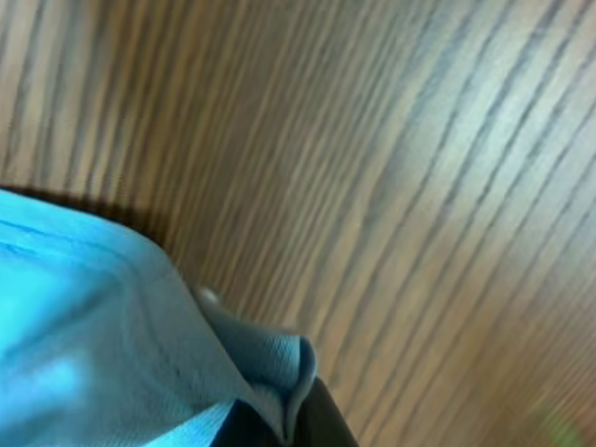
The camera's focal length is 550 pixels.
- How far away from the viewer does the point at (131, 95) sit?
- about 14.5 cm
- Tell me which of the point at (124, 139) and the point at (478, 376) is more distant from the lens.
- the point at (478, 376)
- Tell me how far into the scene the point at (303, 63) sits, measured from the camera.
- about 14.8 cm
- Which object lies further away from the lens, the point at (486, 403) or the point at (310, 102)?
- the point at (486, 403)
